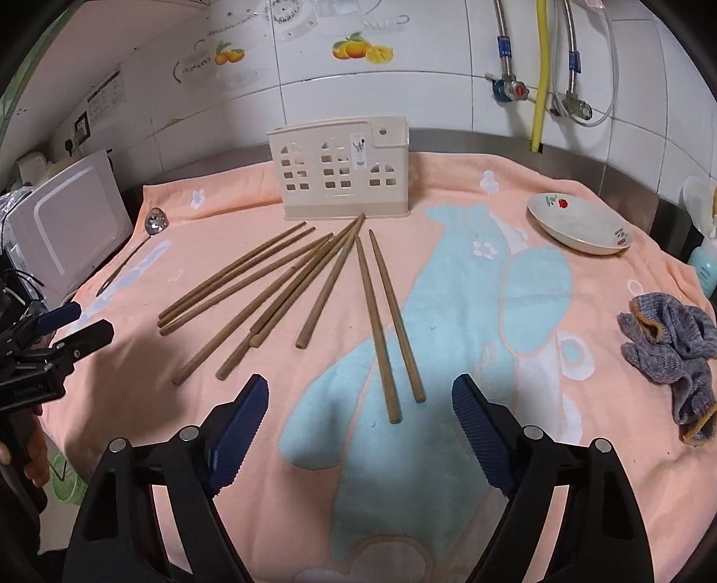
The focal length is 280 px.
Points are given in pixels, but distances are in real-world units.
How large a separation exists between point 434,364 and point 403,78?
0.442m

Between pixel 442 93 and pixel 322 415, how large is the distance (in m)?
0.490

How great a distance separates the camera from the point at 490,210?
388 mm

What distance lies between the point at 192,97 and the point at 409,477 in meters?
0.668

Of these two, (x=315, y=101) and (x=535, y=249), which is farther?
(x=315, y=101)

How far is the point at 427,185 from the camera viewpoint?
17.06 inches

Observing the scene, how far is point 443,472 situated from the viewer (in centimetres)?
13.4

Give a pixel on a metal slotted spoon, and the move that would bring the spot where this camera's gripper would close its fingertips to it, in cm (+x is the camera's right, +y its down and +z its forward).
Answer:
(135, 251), offset (-46.3, -14.7, 29.8)

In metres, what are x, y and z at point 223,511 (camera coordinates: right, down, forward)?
(-0.083, 0.127, 0.119)

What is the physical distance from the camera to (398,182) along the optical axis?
1.138ft

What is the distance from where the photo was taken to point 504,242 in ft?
1.029

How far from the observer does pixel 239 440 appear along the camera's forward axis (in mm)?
79

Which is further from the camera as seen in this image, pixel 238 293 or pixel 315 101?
pixel 315 101

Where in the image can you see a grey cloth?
(668, 345)

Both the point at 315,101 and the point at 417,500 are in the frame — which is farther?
the point at 315,101

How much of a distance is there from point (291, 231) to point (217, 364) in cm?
22.4

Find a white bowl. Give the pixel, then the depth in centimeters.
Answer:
[580,224], 32.6 centimeters

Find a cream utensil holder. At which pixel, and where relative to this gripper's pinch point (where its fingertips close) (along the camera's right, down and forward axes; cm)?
(343, 168), offset (-2.0, -21.9, 20.9)

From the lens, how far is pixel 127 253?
427 mm

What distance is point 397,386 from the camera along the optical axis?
7.22 inches

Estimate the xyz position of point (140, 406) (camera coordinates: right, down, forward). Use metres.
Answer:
(-0.190, 0.088, 0.174)
